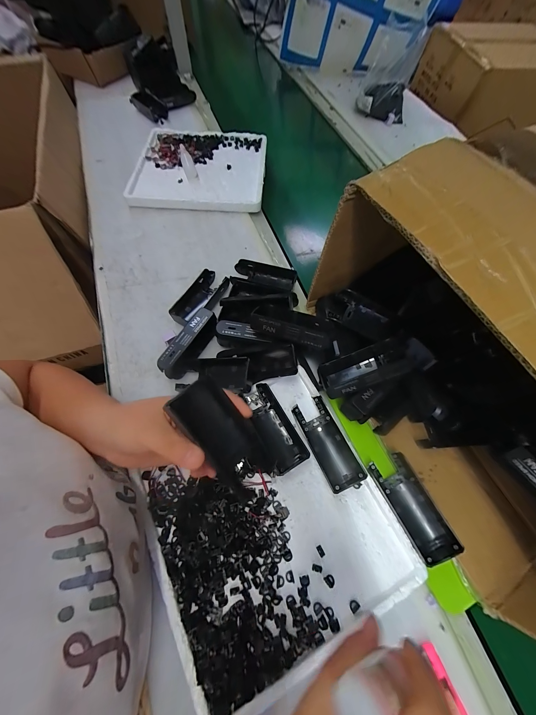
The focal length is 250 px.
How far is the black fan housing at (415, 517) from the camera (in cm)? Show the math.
Endpoints: (390, 456), (452, 558)
Real size ≈ 13.7 cm
Size in the image = √((452 - 390)² + (558 - 456)²) = 119 px
Distance = focal length × real size / size in the image = 250 × 13.7 / 119 = 28.8 cm
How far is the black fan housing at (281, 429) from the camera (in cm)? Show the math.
Endpoints: (250, 393), (295, 467)
Real size ≈ 11.1 cm
Size in the image = √((295 - 250)² + (467 - 393)²) = 87 px
Distance = focal length × real size / size in the image = 250 × 11.1 / 87 = 31.9 cm
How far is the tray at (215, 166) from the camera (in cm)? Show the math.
Endpoints: (133, 170), (264, 177)
Real size ≈ 29.5 cm
Size in the image = √((264 - 133)² + (177 - 170)²) = 131 px
Distance = focal length × real size / size in the image = 250 × 29.5 / 131 = 56.3 cm
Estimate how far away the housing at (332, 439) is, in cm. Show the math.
Endpoints: (313, 398), (359, 485)
Real size ≈ 12.2 cm
Size in the image = √((359 - 313)² + (485 - 398)²) = 98 px
Distance = focal length × real size / size in the image = 250 × 12.2 / 98 = 31.1 cm
